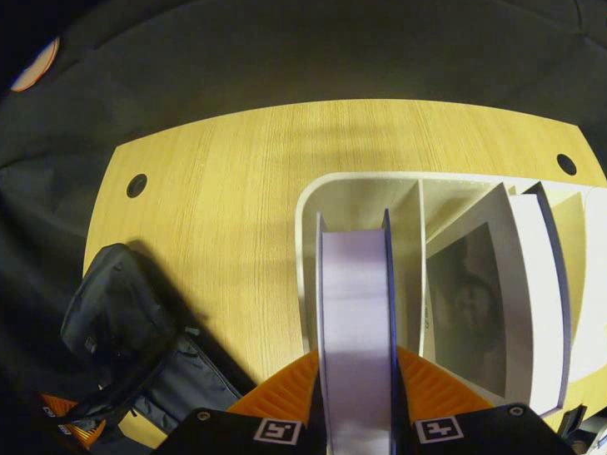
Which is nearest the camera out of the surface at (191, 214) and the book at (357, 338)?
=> the book at (357, 338)
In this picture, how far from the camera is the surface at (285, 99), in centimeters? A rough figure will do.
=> 42 cm
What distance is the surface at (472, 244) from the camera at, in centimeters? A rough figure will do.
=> 16 cm
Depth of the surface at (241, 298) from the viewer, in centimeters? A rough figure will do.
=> 35 cm
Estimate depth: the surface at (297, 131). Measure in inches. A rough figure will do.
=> 17 in
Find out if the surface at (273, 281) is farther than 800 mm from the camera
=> no
